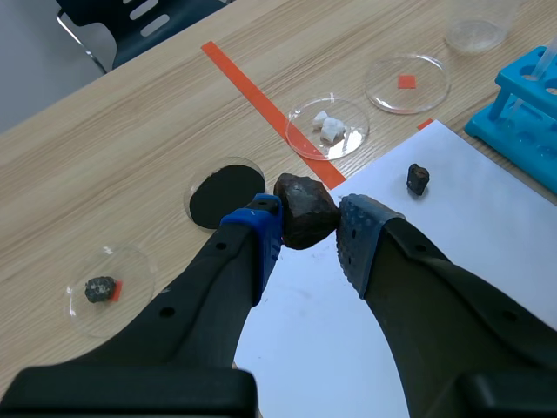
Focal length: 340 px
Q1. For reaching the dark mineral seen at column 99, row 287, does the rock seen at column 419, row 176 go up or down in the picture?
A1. down

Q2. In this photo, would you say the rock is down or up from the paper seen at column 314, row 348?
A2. up

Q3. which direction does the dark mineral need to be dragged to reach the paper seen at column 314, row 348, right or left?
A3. right

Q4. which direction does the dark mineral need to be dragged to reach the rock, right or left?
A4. right

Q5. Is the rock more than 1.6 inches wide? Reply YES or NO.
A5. NO

